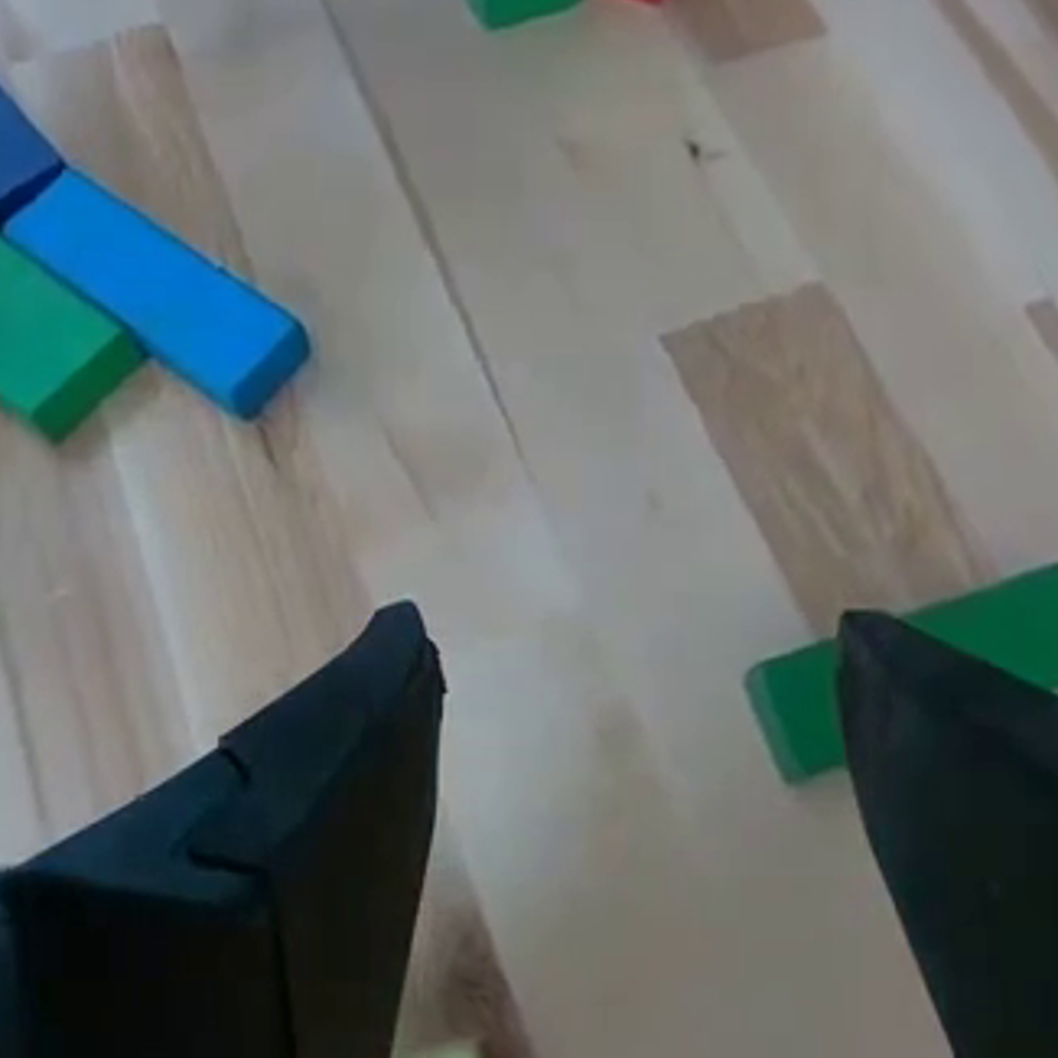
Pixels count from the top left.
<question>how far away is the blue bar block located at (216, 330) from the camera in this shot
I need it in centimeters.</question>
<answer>around 24.2 cm</answer>
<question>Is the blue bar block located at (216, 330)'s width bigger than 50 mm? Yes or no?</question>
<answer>no</answer>
